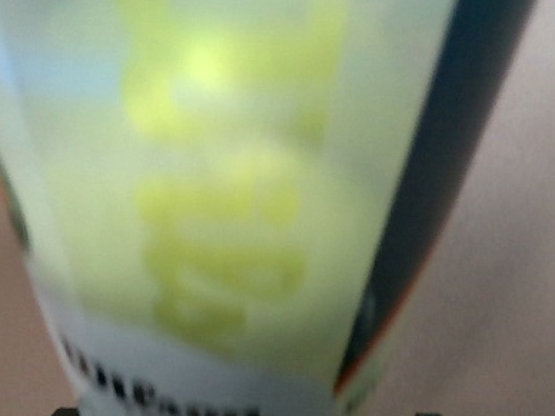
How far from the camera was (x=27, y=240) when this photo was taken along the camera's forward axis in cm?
8.3

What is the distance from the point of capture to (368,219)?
0.087 m

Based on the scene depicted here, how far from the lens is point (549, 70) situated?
0.366 m

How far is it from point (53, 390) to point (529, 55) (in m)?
0.358

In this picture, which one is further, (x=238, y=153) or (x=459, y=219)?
(x=459, y=219)

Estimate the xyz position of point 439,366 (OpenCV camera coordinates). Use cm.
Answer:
(5.8, 5.7, 19.4)

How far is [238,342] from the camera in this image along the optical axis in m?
0.084

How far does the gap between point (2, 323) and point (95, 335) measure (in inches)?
4.91

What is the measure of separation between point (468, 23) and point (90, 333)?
11.8cm

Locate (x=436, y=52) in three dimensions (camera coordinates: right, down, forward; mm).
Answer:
(32, -31, 112)

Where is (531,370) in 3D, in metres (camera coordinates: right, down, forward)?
(0.092, 0.059, 0.196)

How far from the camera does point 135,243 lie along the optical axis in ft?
0.242

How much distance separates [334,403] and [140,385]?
0.040m

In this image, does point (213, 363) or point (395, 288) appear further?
point (395, 288)

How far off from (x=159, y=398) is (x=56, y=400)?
0.098 meters

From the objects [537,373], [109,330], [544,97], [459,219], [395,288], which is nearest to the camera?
[109,330]

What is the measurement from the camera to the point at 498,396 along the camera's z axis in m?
0.187

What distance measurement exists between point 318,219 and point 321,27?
0.025 m

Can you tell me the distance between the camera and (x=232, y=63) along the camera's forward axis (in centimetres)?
6.3

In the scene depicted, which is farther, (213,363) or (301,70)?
(213,363)

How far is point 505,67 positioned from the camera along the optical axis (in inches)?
12.31

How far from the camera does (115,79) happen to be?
6.3cm

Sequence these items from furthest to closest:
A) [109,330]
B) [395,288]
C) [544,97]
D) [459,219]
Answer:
[544,97] > [459,219] > [395,288] > [109,330]
